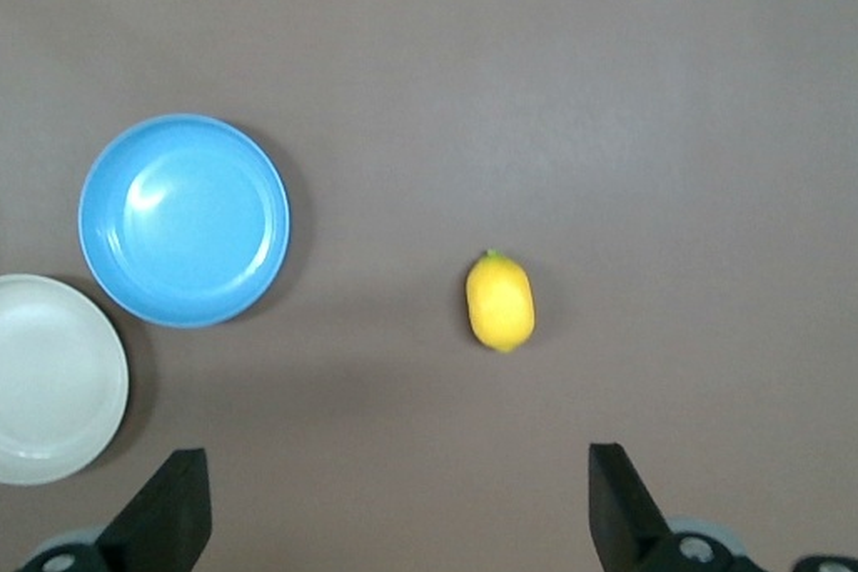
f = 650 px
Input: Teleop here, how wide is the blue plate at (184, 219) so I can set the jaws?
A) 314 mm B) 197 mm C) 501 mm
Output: B)
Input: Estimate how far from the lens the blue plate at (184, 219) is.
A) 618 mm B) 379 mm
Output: A)
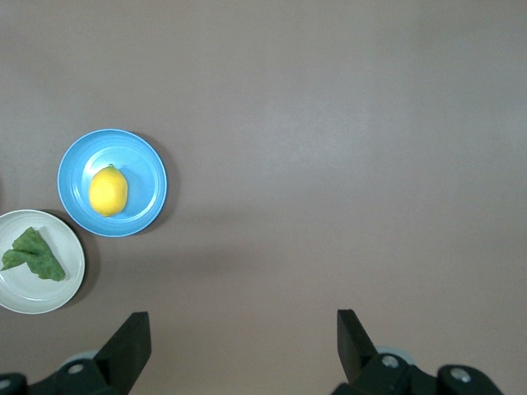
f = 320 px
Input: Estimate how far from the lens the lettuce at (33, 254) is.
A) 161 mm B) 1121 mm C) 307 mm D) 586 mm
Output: D)
